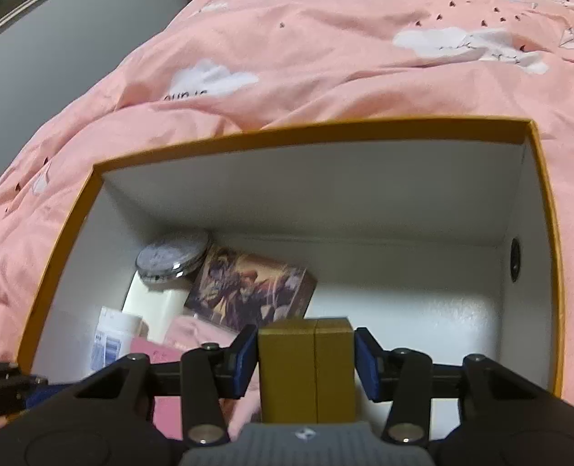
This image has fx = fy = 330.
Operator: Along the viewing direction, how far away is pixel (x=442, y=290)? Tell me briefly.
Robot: Close to 20.2 centimetres.
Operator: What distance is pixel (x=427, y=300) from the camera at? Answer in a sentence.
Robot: It's 20.3 centimetres away.
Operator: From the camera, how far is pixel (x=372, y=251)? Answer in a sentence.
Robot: Its depth is about 23.5 centimetres.
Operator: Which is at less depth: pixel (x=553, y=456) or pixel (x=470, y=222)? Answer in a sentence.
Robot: That's pixel (x=553, y=456).
